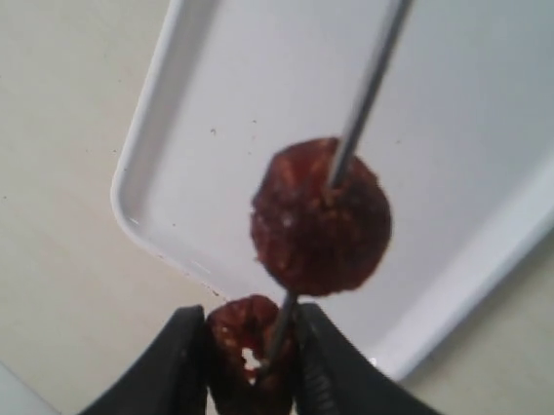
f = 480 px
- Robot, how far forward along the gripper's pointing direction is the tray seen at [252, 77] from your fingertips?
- 140 mm.
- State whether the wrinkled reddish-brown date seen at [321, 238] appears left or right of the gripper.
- Right.
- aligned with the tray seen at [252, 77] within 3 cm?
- No.
